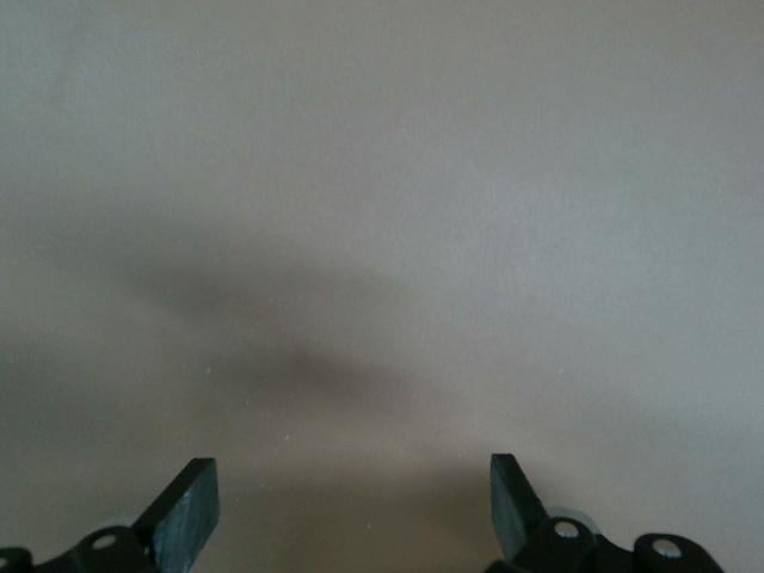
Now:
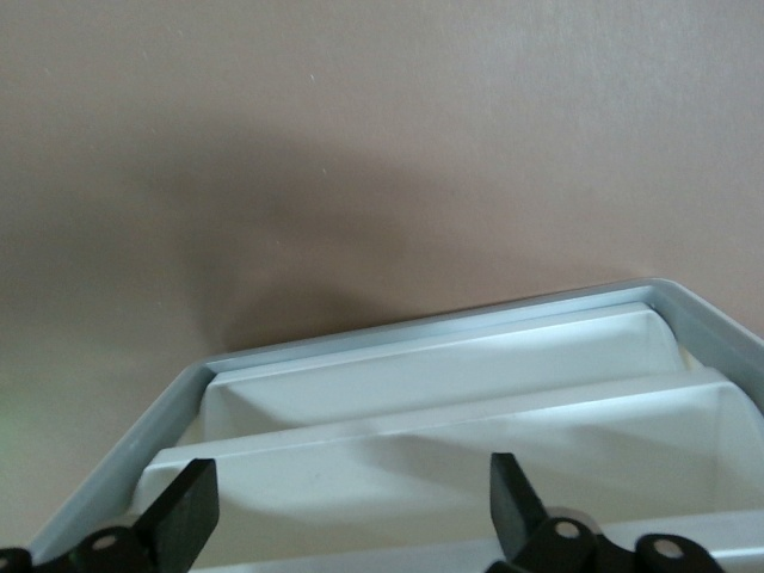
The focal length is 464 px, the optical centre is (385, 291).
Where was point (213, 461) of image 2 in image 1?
on the gripper
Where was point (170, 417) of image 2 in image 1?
out of view
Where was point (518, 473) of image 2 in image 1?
on the gripper
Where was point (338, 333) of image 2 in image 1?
out of view
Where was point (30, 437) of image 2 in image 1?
out of view
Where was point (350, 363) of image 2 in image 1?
out of view
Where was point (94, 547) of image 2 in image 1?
on the gripper
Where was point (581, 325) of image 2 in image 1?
out of view
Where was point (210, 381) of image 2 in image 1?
out of view
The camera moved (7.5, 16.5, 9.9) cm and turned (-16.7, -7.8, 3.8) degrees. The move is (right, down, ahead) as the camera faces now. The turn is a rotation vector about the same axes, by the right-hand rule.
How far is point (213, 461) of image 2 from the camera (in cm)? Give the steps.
Same point in image 1: it moves with the camera, so can't triangulate
Depth by eye ≈ 14.7 cm
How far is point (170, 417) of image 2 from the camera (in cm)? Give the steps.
Same point in image 1: out of view, so can't triangulate
Depth by eye ≈ 24.2 cm
